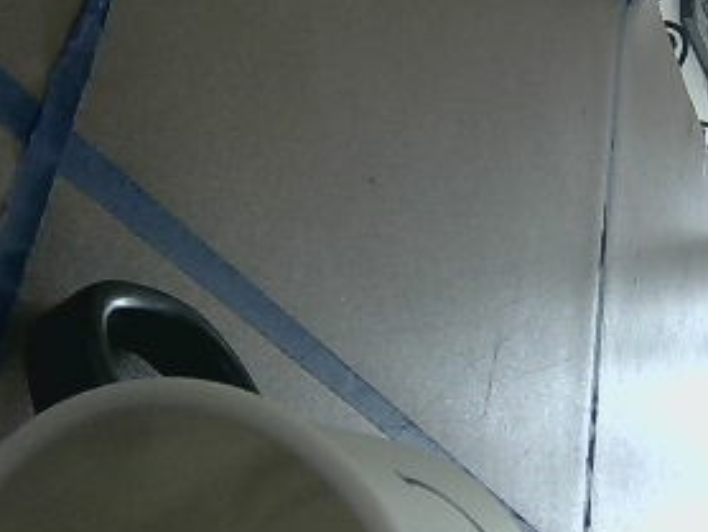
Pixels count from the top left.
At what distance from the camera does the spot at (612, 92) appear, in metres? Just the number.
0.653

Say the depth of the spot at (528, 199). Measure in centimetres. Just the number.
51.0

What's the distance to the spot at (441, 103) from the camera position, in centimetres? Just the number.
42.4

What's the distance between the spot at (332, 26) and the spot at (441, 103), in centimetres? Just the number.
8.4

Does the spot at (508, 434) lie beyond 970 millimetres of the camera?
No.

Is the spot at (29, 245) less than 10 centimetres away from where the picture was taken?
No.

